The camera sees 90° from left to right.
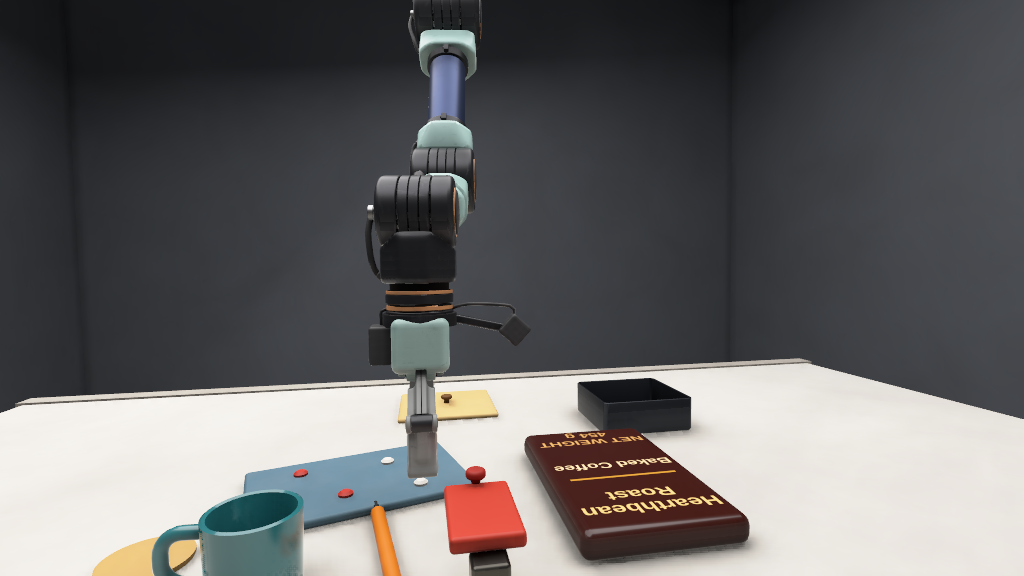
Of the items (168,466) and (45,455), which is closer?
(168,466)

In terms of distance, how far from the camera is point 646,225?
2.747 metres

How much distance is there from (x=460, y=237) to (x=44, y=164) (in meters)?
1.741

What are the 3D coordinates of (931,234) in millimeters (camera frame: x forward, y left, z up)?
(1721, -1409, 180)

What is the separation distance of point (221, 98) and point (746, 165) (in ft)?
8.525

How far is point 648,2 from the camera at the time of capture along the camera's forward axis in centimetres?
269.0

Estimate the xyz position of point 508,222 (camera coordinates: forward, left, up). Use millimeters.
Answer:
(2617, 18, 335)

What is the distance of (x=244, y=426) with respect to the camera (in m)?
0.824

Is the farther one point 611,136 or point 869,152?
point 611,136

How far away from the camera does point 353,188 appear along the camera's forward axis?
2.478m

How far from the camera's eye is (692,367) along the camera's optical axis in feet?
3.961

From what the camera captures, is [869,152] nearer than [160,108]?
Yes

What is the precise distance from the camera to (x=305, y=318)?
2.468 m

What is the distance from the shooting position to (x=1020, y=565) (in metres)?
0.427

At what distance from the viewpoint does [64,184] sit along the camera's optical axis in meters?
2.212

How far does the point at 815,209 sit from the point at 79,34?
130.21 inches

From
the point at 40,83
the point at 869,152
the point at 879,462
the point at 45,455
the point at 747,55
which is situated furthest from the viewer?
the point at 747,55

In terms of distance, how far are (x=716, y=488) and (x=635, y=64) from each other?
2572 mm

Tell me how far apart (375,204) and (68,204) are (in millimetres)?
2560

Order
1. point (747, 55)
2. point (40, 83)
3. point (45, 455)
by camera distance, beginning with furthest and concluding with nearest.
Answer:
1. point (747, 55)
2. point (40, 83)
3. point (45, 455)

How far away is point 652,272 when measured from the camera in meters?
2.766

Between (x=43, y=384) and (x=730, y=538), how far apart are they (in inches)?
103.77

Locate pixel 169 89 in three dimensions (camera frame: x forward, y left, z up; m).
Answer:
(2.320, 1.551, 0.899)
